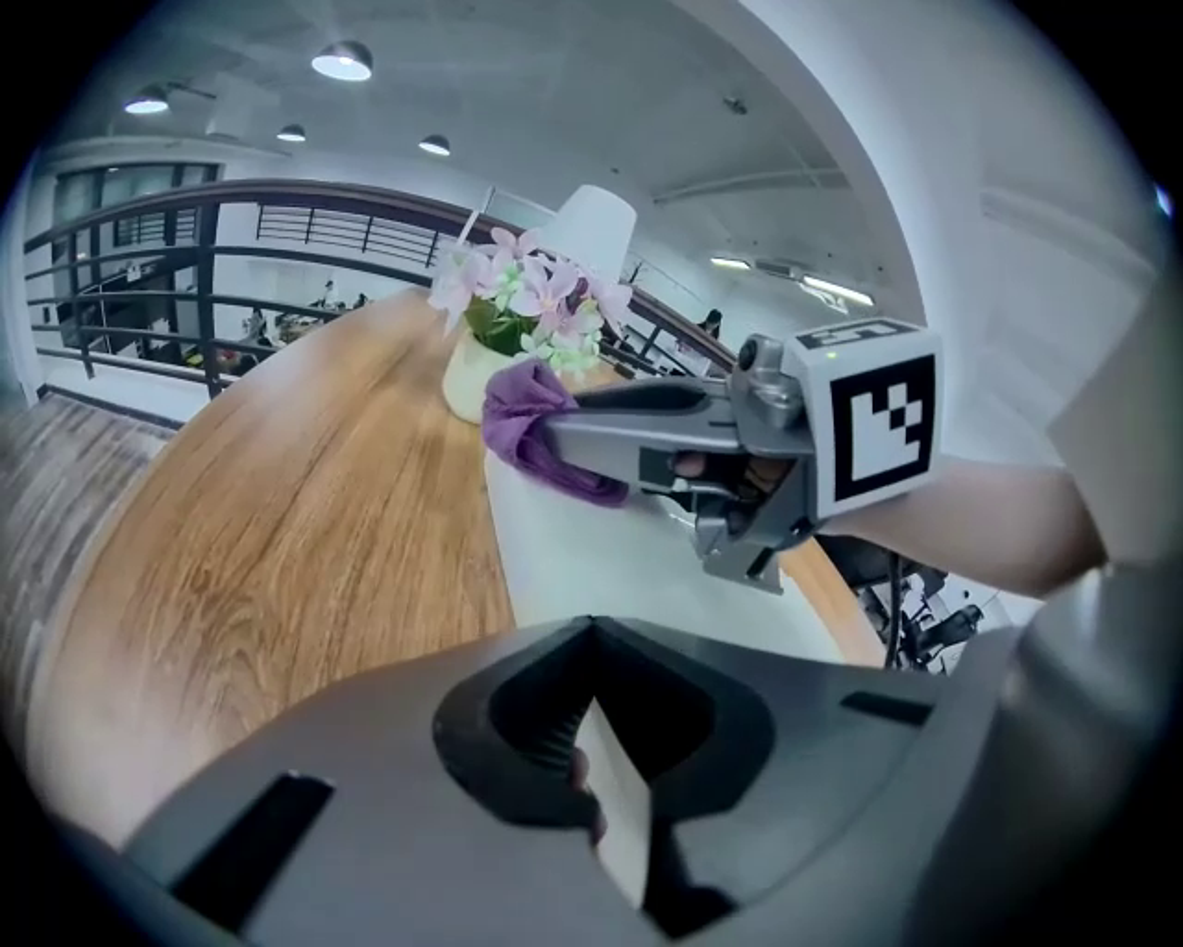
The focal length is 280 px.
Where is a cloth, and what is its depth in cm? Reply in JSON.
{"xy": [531, 424], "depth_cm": 15.2}
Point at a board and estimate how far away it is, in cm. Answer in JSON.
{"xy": [592, 557], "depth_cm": 14.5}
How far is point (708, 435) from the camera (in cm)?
11.3
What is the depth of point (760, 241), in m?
3.397
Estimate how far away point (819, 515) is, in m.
0.098
